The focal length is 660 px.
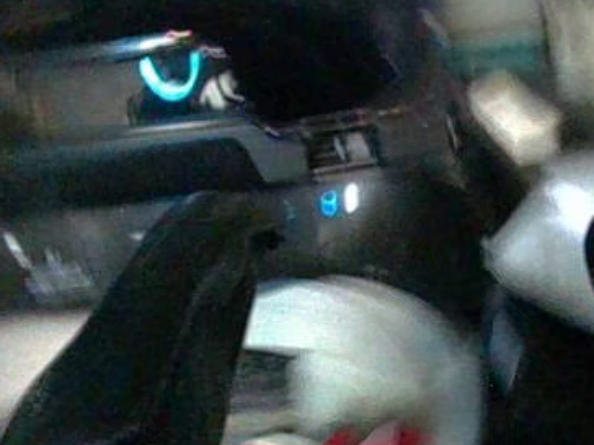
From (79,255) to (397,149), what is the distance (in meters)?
0.211

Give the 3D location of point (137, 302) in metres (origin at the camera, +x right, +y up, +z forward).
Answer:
(-0.017, -0.009, 0.075)

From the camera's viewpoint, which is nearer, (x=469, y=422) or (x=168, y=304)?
(x=168, y=304)

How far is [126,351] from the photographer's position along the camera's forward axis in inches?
2.69

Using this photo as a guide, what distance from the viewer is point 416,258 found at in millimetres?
393

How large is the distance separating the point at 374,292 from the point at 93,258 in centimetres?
17.9

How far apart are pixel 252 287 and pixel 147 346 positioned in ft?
0.087

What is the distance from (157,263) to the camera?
81 mm

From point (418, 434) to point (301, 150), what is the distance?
7.22 inches

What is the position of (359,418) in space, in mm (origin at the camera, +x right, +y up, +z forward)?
(33, -101, 347)

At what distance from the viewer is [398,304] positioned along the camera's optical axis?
376 mm

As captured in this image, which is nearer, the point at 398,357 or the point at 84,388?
the point at 84,388

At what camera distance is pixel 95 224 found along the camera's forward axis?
435mm

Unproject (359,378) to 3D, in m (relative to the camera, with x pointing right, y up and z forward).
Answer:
(0.035, -0.084, 0.360)

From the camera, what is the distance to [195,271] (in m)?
0.079

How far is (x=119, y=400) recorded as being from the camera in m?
0.064

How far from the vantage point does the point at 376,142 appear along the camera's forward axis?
16.24 inches

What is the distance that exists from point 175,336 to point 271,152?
13.91 inches

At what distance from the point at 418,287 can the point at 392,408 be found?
7.6 cm

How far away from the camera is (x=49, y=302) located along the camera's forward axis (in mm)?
436
